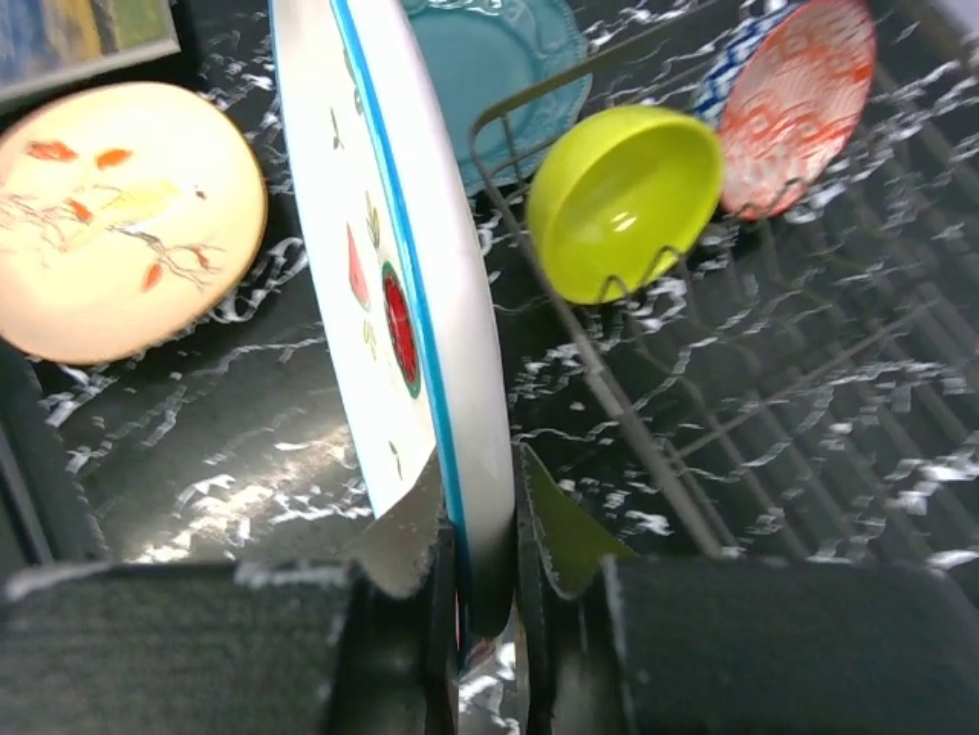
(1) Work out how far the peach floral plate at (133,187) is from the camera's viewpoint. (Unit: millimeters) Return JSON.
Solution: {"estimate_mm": 414}
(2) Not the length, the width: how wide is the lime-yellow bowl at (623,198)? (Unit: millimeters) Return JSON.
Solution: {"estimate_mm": 109}
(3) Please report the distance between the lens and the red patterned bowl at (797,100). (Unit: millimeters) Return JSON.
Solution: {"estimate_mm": 344}
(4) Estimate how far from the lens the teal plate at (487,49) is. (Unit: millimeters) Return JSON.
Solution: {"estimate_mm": 440}
